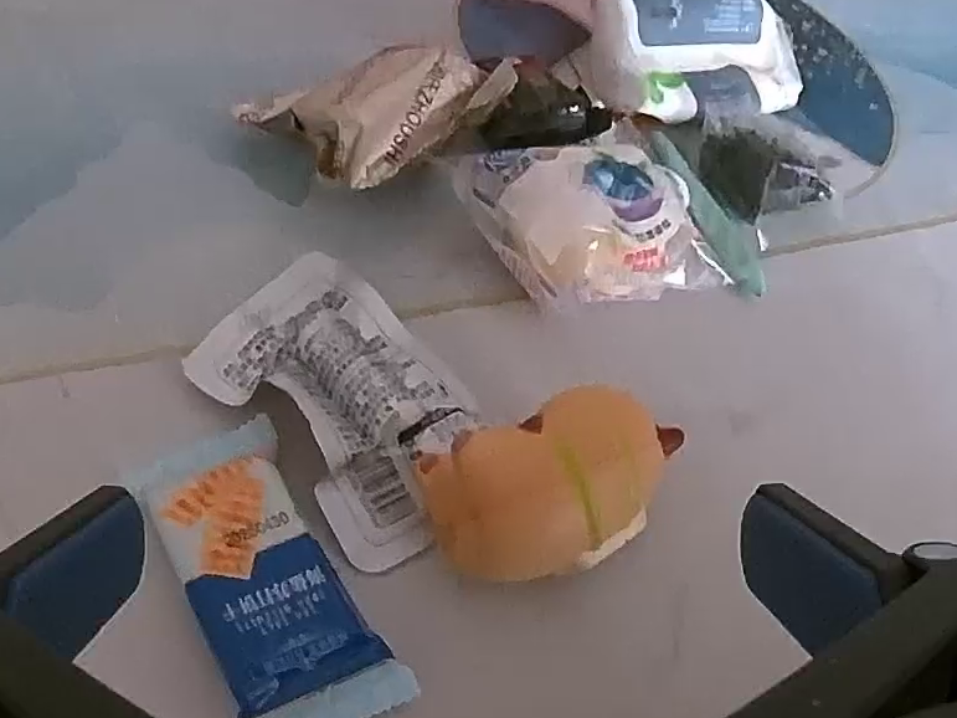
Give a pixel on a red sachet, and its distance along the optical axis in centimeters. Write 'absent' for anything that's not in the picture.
absent

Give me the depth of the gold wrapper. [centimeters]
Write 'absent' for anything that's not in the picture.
33.2 cm

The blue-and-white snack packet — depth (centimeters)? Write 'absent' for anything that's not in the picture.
24.4 cm

